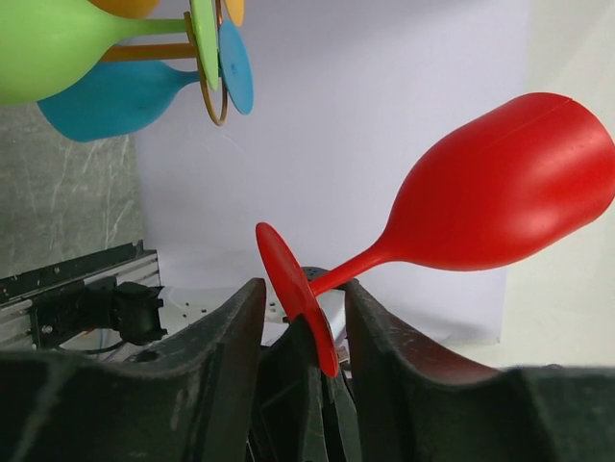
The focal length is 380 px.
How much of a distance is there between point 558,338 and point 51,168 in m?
1.139

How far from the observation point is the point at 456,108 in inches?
32.45

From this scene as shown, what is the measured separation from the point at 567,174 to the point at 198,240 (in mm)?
808

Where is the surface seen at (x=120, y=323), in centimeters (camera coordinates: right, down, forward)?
(-28.1, 13.6, 56.3)

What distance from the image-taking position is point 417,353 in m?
0.079

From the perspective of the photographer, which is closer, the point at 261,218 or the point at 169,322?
the point at 169,322

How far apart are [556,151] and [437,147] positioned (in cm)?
5.2

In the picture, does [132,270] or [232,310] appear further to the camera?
[132,270]

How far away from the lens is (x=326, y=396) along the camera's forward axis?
0.186m

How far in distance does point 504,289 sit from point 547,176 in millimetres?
847

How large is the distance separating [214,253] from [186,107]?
0.337 meters

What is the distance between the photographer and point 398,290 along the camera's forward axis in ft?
3.006

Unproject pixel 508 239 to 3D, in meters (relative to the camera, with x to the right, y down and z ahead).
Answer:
(0.092, 0.002, 0.170)

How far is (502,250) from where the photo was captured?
6.84 inches

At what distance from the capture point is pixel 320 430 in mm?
186

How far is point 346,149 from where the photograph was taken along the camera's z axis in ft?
2.774

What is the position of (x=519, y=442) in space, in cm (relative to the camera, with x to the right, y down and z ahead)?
(2.0, 2.0, 3.5)

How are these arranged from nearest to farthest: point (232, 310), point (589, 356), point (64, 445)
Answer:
point (64, 445)
point (232, 310)
point (589, 356)

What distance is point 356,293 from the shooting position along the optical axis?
12.7 cm

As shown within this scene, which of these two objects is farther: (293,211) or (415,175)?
(293,211)

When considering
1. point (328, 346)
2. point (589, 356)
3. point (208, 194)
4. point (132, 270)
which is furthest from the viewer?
point (589, 356)

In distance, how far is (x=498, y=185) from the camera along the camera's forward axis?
0.167m

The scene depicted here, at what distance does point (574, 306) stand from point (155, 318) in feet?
3.129
